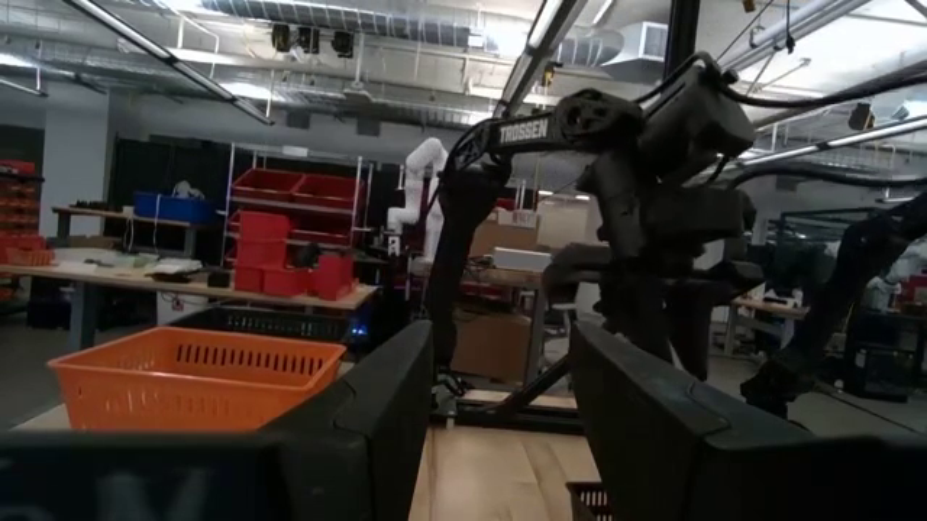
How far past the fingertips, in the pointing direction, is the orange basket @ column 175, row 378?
The orange basket @ column 175, row 378 is 18.1 cm ahead.

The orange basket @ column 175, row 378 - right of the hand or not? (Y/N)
N

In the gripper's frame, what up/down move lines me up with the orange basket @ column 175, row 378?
It's 13.0 cm down.

